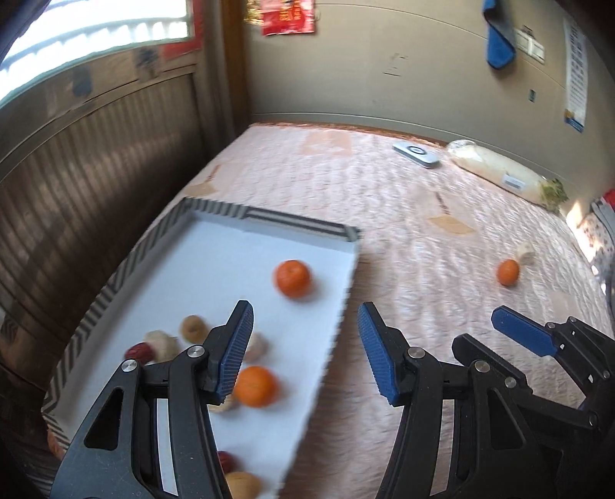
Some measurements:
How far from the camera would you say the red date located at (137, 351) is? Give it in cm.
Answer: 14.0 cm.
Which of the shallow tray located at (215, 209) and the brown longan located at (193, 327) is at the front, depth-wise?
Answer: It looks like the brown longan is nearer.
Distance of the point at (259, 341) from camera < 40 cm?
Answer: Yes.
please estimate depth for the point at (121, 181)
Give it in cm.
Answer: 32.3 cm or so.
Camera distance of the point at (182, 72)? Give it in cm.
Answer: The depth is 38.3 cm.
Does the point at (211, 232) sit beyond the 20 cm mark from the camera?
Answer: Yes.
